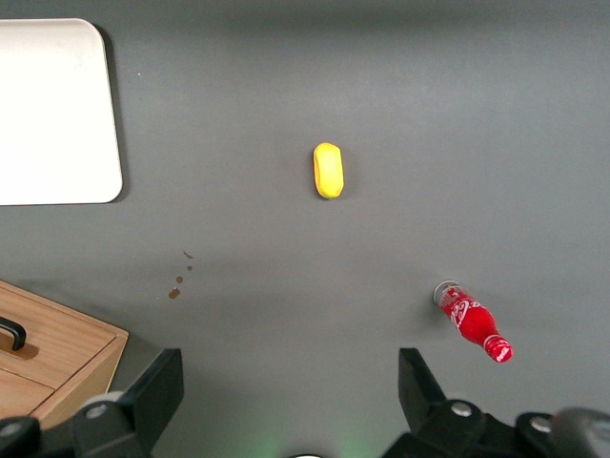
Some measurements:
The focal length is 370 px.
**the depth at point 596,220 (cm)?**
59.8

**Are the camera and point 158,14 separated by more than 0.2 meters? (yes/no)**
yes

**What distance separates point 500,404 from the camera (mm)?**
669

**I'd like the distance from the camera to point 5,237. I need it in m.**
0.594

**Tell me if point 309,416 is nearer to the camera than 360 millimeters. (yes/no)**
no

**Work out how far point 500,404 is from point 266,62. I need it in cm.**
71.6

